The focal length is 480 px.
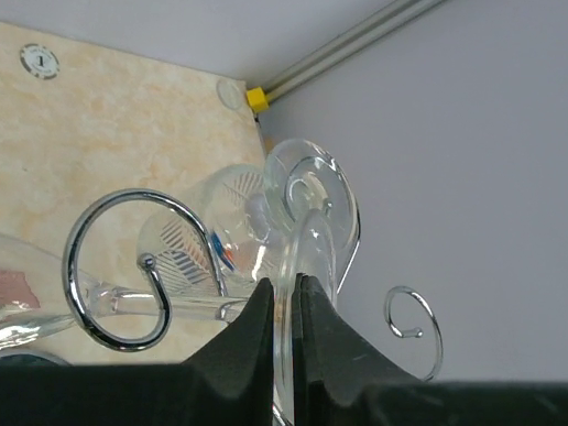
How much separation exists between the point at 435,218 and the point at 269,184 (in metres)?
0.497

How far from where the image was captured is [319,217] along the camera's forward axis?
229 millimetres

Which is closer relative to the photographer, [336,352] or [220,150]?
[336,352]

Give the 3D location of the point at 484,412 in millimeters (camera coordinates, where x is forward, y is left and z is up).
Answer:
(31, -14, -13)

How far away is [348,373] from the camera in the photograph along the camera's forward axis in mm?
75

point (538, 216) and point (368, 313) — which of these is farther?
point (368, 313)

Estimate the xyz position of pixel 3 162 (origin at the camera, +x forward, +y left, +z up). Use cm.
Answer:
(46.0, 27.0, 4.9)

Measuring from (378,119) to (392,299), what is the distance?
273 millimetres

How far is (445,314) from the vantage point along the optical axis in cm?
66.8

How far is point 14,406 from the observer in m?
0.032

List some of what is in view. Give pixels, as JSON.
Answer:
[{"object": "wine glass", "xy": [308, 194]}]

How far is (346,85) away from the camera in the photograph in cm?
75.2

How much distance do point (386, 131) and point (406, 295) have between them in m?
0.247

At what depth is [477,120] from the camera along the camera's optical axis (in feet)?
2.070

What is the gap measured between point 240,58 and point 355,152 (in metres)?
0.225

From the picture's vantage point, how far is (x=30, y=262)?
1.446 feet

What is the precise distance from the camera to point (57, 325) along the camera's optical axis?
447 mm

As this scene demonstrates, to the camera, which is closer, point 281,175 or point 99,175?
point 281,175
